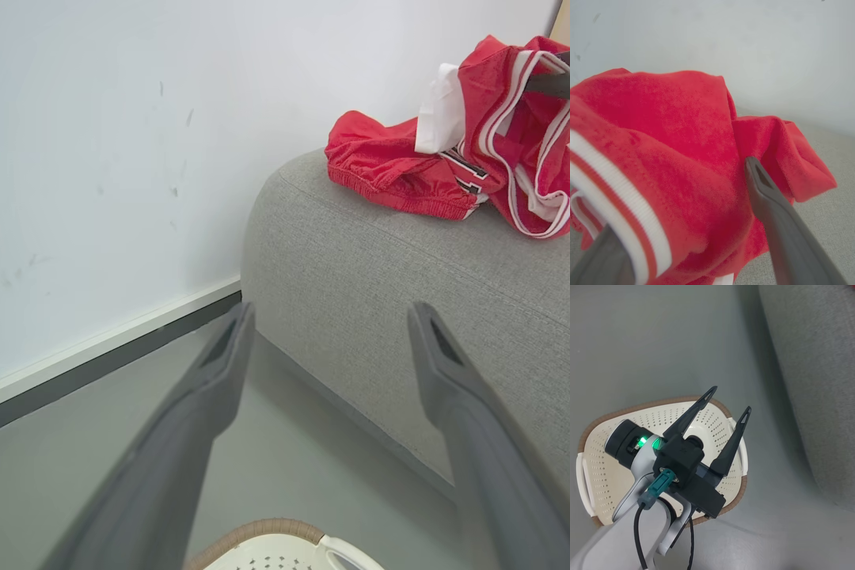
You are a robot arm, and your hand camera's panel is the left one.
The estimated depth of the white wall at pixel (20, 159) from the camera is 396 mm.
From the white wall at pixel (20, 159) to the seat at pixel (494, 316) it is 467 mm.
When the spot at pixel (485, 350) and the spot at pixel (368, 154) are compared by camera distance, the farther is the spot at pixel (368, 154).
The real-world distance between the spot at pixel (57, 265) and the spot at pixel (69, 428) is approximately 211 mm.
